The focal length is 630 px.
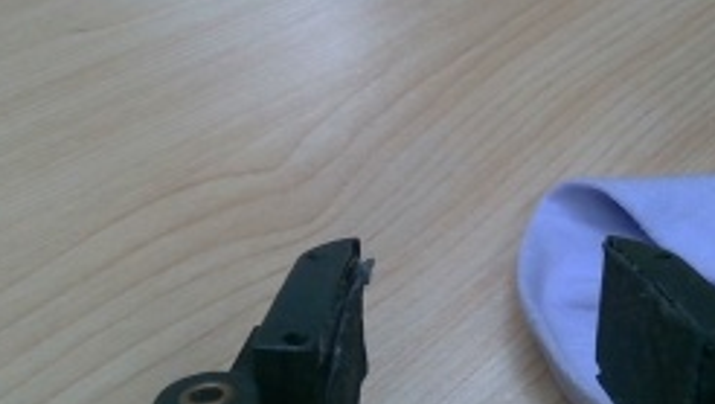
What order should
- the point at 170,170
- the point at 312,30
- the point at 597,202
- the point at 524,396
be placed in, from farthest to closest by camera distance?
the point at 312,30, the point at 170,170, the point at 597,202, the point at 524,396

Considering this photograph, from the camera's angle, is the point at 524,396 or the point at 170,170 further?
the point at 170,170

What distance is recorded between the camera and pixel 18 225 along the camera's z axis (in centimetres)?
19.5

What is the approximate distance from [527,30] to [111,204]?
158 mm

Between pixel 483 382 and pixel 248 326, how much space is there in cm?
6.3

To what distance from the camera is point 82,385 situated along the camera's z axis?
0.525 feet

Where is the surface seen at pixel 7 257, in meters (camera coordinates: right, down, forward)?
(-0.099, 0.016, 0.187)

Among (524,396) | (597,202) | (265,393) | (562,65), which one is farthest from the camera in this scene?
(562,65)

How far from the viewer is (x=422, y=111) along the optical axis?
0.214m

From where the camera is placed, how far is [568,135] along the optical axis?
0.202 metres

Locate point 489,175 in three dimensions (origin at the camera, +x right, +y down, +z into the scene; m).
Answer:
(0.041, -0.008, 0.194)

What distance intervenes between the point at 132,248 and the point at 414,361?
88 mm

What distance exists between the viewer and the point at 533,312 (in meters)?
0.152

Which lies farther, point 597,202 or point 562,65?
point 562,65

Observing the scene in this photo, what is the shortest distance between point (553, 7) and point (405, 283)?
0.456ft

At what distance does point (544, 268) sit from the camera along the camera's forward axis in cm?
16.4

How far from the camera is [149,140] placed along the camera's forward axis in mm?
214

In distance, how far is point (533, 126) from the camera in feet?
0.676

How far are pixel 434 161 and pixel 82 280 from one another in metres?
0.107

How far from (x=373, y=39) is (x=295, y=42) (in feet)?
0.095

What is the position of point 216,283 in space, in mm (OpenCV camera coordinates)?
(-38, 23, 176)

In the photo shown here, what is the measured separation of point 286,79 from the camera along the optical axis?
229 mm

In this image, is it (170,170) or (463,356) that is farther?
(170,170)
